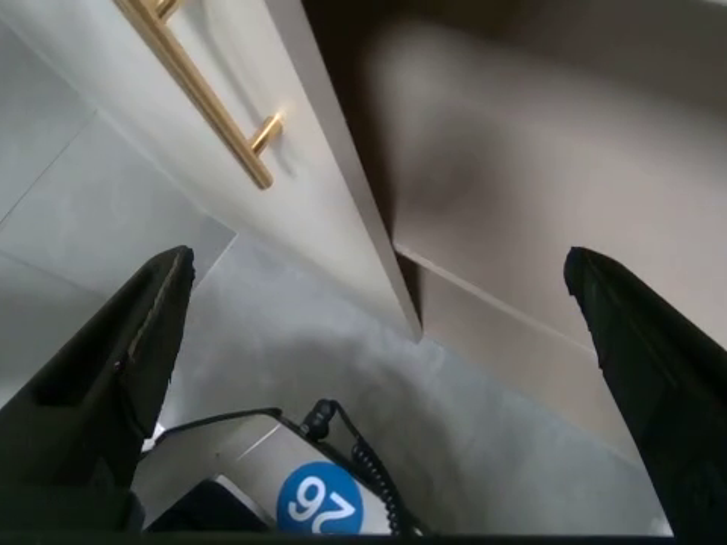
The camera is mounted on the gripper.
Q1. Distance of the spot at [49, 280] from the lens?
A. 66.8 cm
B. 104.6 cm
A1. A

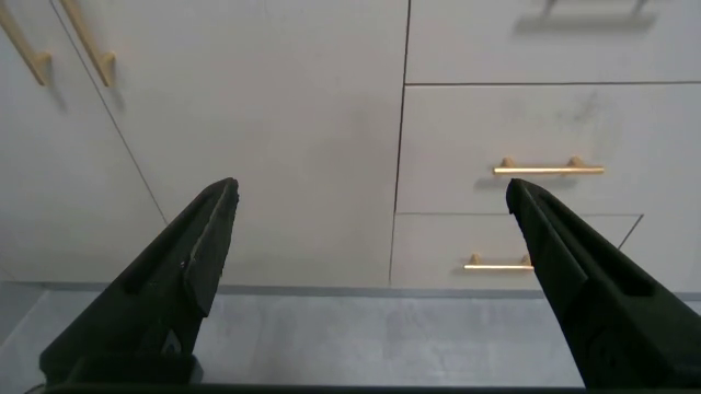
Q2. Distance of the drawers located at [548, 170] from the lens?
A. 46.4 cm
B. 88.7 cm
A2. A

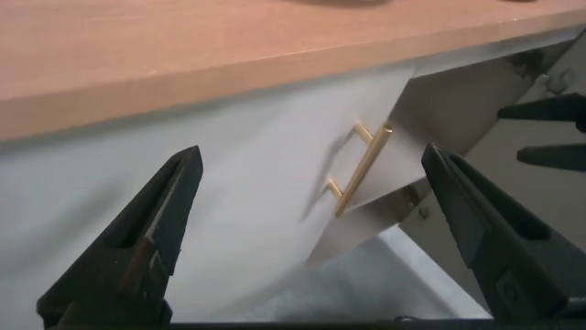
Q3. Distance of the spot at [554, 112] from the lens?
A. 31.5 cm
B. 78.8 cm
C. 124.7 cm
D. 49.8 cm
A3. A

